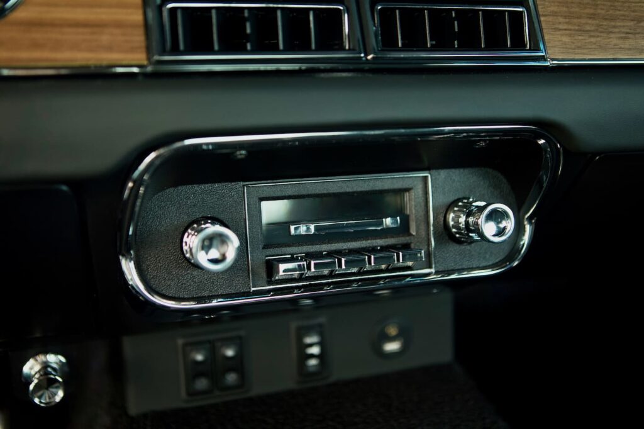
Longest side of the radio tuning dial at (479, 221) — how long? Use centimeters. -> 3.9 centimeters or so.
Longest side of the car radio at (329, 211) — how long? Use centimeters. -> 23.6 centimeters or so.
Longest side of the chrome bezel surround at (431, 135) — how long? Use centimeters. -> 24.0 centimeters or so.
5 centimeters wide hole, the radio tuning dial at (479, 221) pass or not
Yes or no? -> Yes
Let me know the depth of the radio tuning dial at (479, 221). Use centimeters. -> 49.4 centimeters.
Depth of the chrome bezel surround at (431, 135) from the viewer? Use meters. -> Estimated at 0.472 meters.
